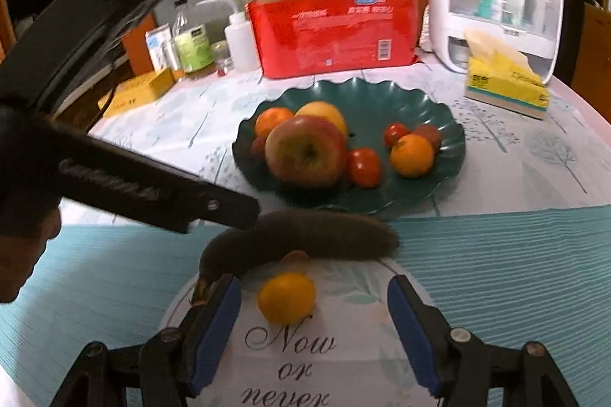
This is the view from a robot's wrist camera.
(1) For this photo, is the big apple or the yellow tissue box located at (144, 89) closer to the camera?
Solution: big apple
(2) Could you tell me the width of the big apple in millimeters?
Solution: 63
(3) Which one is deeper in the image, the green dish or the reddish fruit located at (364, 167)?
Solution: green dish
